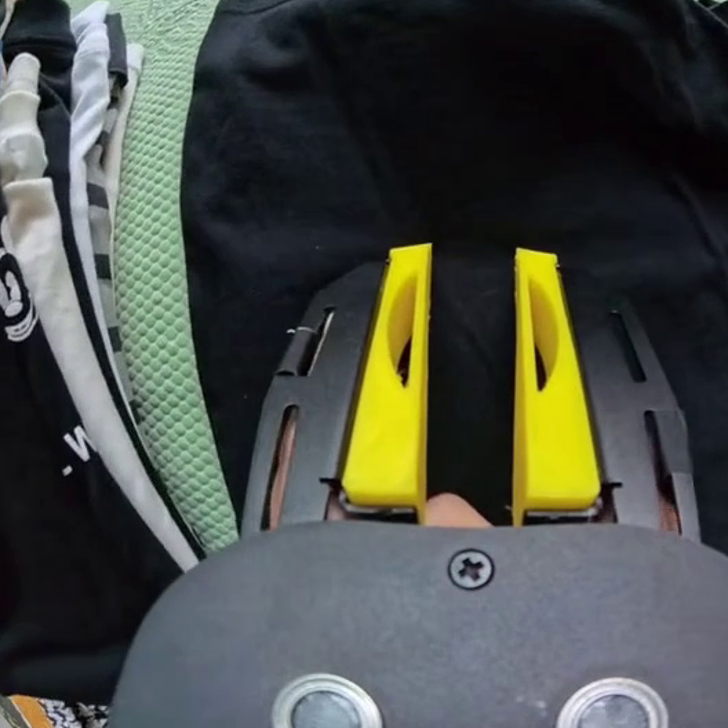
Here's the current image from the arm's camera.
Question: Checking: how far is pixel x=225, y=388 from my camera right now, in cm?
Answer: roughly 23.5 centimetres

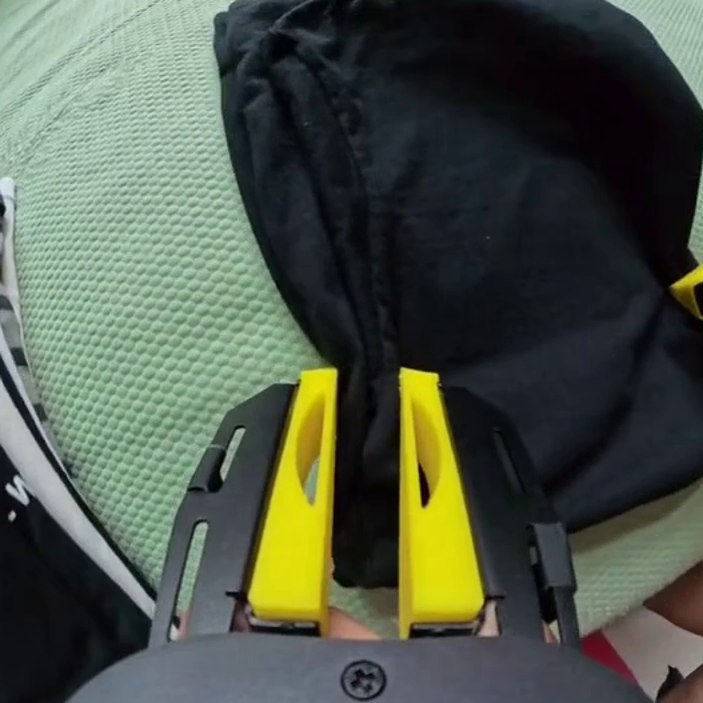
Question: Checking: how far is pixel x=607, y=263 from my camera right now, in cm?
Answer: roughly 24.4 centimetres

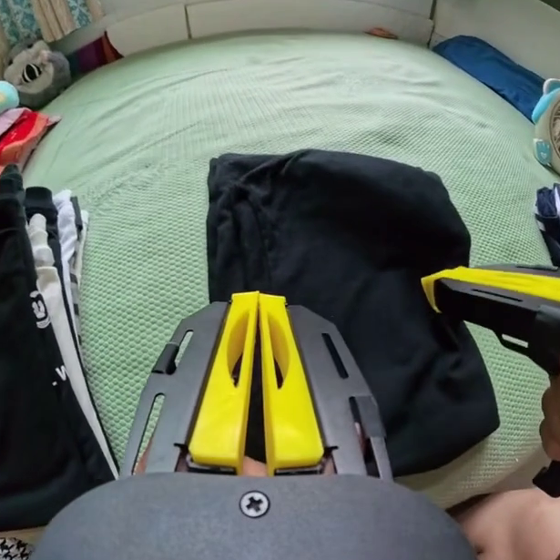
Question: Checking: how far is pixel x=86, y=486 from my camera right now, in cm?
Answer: roughly 15.6 centimetres

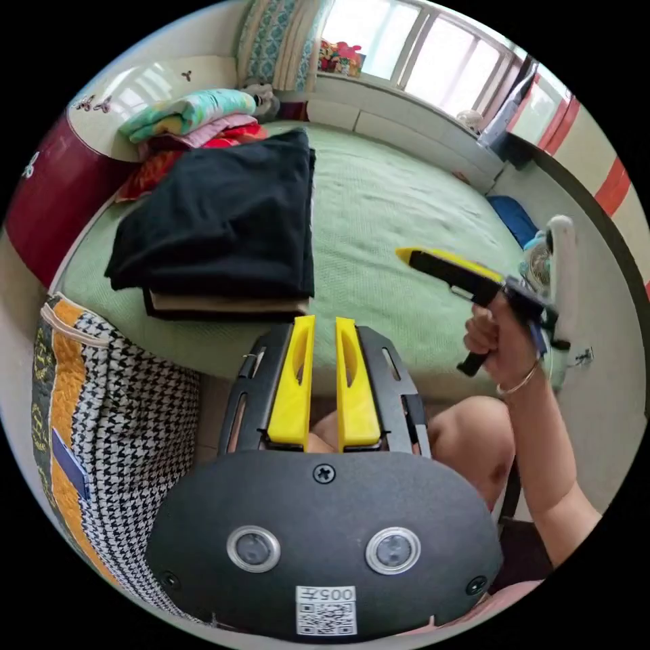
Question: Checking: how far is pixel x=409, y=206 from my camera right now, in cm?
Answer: roughly 66.2 centimetres

